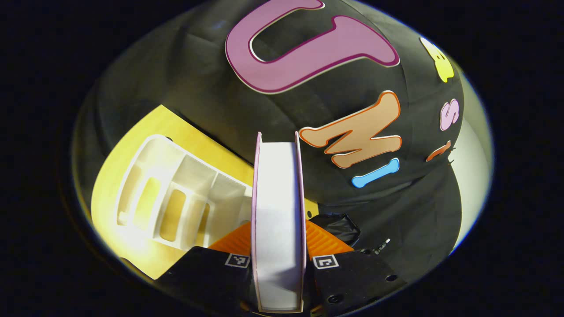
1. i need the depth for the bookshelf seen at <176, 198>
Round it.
33 centimetres
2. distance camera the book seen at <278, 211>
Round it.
10 centimetres
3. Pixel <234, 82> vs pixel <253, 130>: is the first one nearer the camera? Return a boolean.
True
